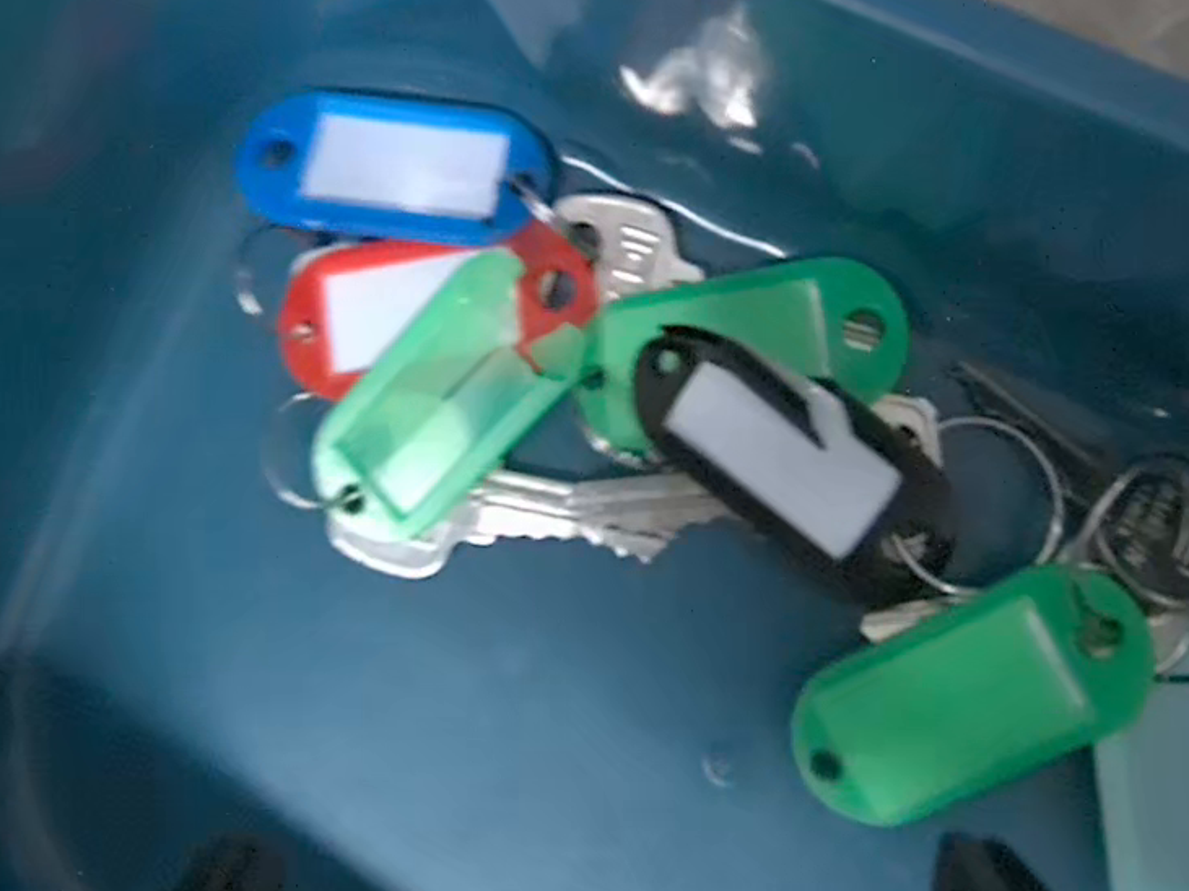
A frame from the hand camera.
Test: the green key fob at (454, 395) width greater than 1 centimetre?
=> Yes
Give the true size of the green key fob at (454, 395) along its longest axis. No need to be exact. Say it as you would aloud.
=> Four centimetres
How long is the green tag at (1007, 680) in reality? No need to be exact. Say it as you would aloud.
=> Five centimetres
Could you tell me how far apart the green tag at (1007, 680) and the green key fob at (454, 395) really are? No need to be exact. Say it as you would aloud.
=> Eight centimetres
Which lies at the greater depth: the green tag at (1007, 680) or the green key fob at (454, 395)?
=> The green key fob
